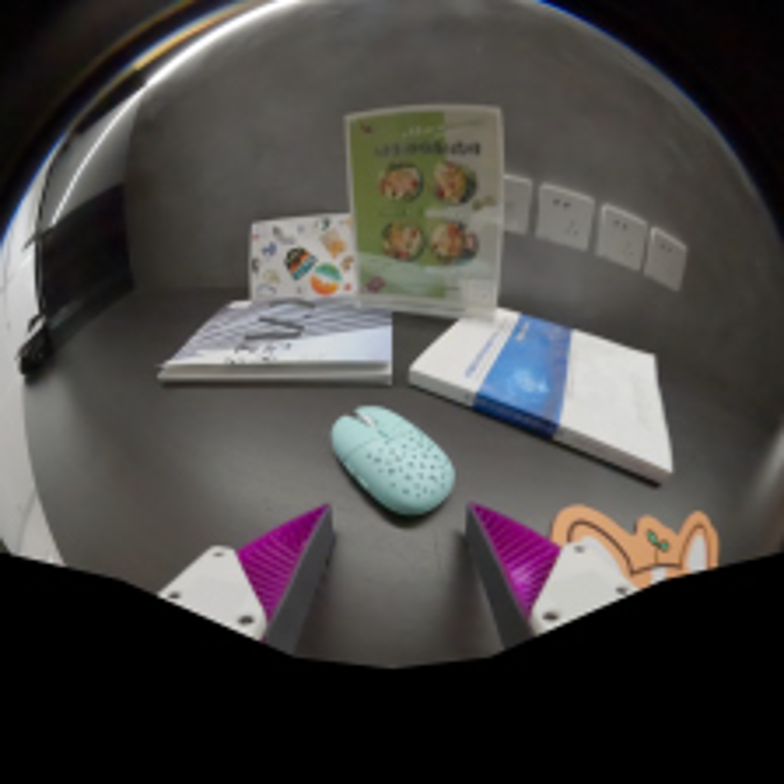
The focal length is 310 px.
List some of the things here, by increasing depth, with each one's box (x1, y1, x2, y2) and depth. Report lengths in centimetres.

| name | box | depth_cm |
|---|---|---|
| mint green computer mouse | [332, 406, 455, 514] | 19.2 |
| white and blue book | [410, 308, 672, 483] | 26.4 |
| white wall socket | [598, 203, 648, 270] | 30.2 |
| green menu sign | [346, 105, 504, 315] | 32.4 |
| white wall socket | [536, 186, 595, 252] | 33.4 |
| white wall socket | [504, 175, 532, 234] | 33.9 |
| white patterned card | [248, 214, 357, 301] | 48.8 |

